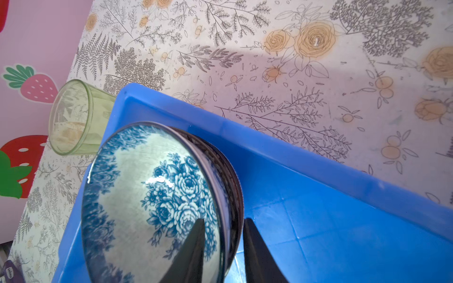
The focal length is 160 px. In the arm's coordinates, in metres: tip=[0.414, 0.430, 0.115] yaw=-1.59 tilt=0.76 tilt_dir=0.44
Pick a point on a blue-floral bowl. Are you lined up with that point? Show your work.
Blue-floral bowl: at (147, 191)
Spot straight below the gripper: (253, 201)
Gap right in the picture ≈ -0.076 m
Gap up in the picture ≈ 0.016 m
Picture right, in the arm's axes = (cos(yaw), sin(yaw)) = (cos(-1.59), sin(-1.59)) = (-0.019, -1.000)
Picture up, in the arm's axes = (-sin(yaw), cos(yaw)) = (1.000, -0.019)
Move = gap right × picture right + gap up × picture up = -0.076 × (-0.019, -1.000) + 0.016 × (1.000, -0.019) = (0.017, 0.076) m
New position = tip + move = (0.414, 0.430) + (0.017, 0.076) = (0.431, 0.506) m
Length of the move = √(0.017² + 0.076²) = 0.078 m
Lined up (within 0.02 m)? 0.078 ≥ 0.02, so no
